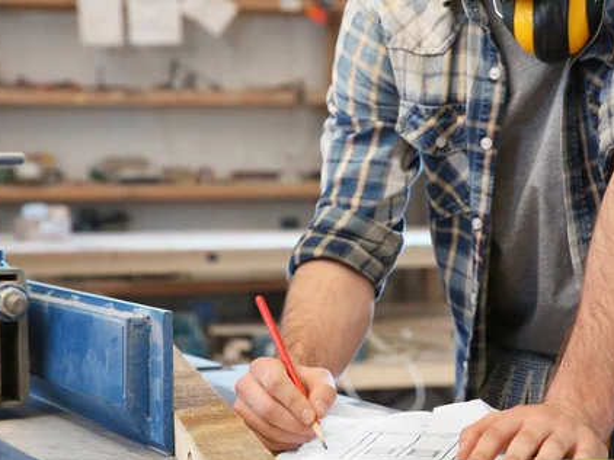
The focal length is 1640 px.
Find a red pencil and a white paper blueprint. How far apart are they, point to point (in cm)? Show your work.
Red pencil: at (285, 358), depth ≈ 127.9 cm
White paper blueprint: at (413, 453), depth ≈ 119.9 cm
Offset in the image plane ≈ 11.7 cm
Depth offset = 127.9 − 119.9 = 8.0 cm
Total distance = √(offset in the image plane² + depth offset²) = √(11.7² + 8.0²) = 14.2 cm
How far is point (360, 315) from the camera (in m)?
1.52
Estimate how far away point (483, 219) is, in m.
1.49
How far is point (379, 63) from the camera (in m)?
1.53
